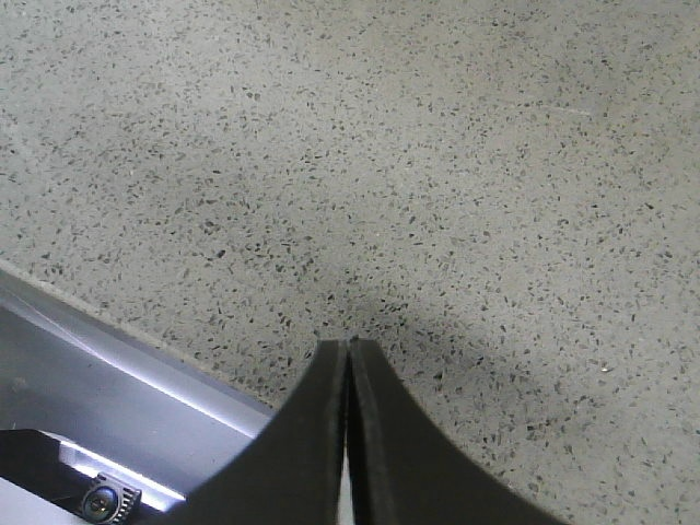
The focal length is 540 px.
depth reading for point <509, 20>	29 cm
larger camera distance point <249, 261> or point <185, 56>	Point <185, 56>
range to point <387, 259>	22 cm
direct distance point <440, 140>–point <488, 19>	8 cm
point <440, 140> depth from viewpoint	25 cm
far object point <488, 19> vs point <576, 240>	Point <488, 19>
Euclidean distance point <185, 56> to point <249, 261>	11 cm
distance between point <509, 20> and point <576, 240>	13 cm
